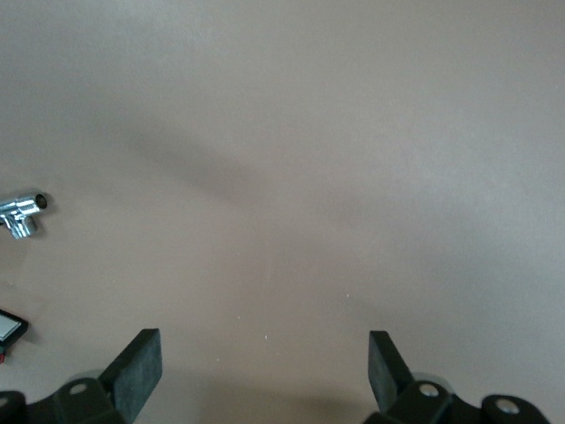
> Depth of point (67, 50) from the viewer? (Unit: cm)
29.6
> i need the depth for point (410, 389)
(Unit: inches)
4.2
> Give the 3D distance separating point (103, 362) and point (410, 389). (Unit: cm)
37.6
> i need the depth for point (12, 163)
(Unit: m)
0.323
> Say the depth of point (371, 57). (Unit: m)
0.291
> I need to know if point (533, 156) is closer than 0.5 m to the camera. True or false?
True
